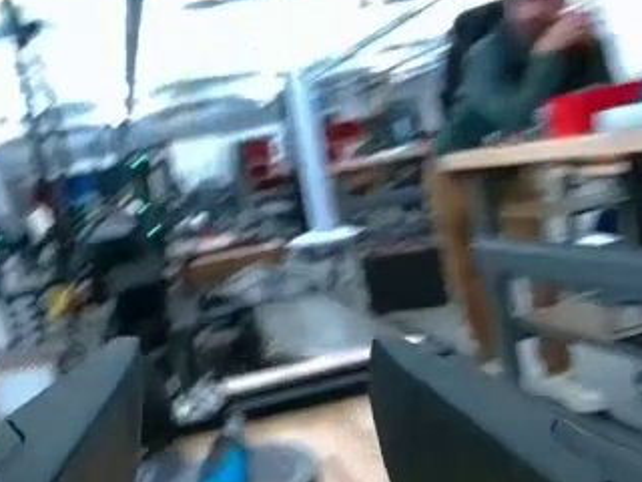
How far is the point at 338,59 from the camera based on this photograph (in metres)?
5.045

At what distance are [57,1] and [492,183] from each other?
3267 millimetres

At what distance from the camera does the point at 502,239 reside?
210.8cm

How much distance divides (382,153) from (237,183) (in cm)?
115.9

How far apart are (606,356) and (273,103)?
2.940m

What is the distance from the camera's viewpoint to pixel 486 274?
7.201 ft

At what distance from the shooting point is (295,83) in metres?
4.899

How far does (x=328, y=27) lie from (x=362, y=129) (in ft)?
2.638

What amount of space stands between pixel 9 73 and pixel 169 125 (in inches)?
45.87

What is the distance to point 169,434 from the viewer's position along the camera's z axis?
0.734 metres

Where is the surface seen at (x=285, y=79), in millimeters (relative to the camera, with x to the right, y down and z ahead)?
(-283, -1208, 4930)

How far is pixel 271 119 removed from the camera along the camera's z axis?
4.895 m

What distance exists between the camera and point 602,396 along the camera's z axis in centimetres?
248.5

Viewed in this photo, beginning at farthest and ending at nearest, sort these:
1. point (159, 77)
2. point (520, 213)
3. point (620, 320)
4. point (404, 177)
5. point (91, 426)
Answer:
point (404, 177) → point (159, 77) → point (520, 213) → point (620, 320) → point (91, 426)

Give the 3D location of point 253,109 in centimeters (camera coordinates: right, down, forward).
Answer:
(-51.6, -97.8, 485.3)

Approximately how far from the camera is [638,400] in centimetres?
242.7

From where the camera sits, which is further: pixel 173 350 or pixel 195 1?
pixel 195 1

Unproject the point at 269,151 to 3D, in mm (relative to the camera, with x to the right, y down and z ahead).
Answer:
(-396, -659, 4831)

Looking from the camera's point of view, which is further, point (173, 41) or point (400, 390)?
point (173, 41)

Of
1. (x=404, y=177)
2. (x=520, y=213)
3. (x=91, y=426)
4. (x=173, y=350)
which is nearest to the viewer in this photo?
(x=91, y=426)

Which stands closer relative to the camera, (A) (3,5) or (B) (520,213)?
(B) (520,213)

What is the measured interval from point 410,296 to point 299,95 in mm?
1709

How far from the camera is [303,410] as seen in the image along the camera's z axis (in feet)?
2.511
